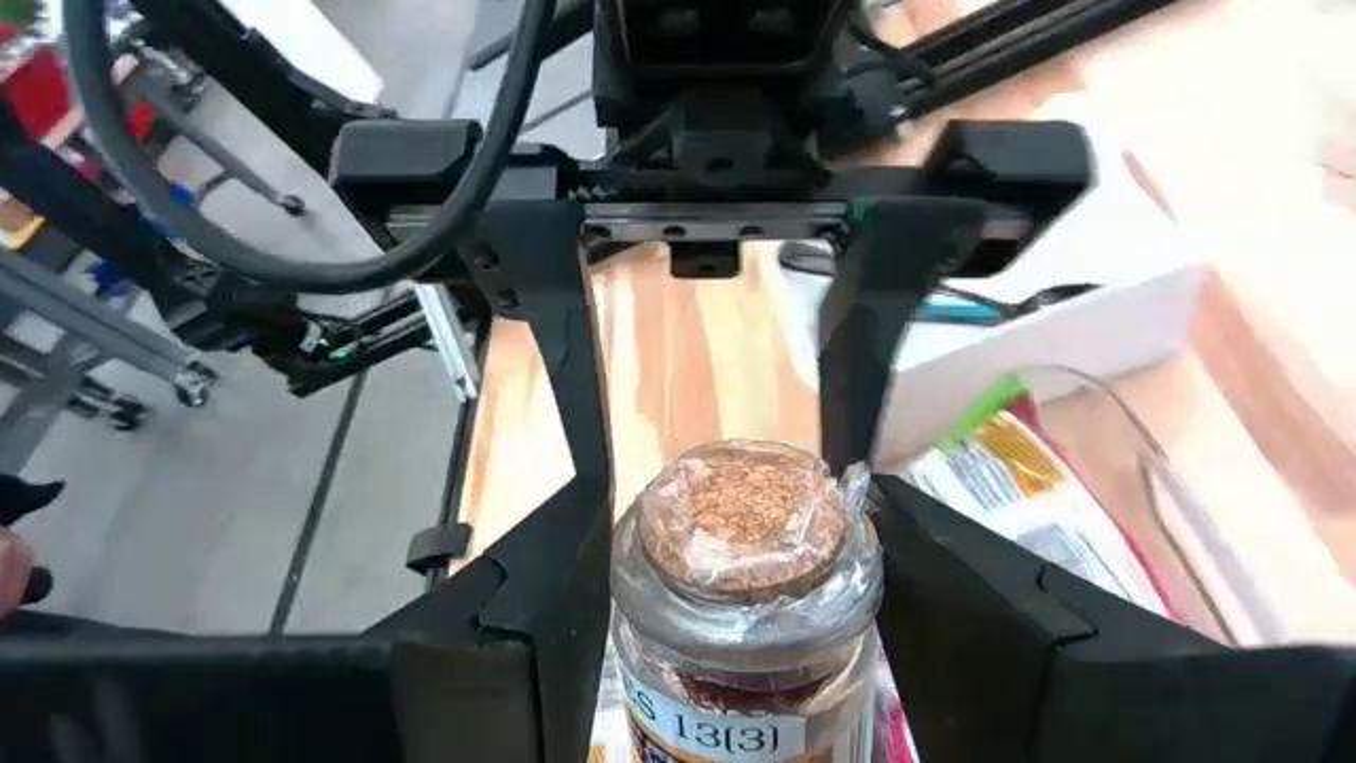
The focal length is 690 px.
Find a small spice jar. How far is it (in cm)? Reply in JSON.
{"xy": [746, 549], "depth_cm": 8.7}
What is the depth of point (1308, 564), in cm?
28.0
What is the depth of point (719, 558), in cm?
8.6
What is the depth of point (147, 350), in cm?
282.8
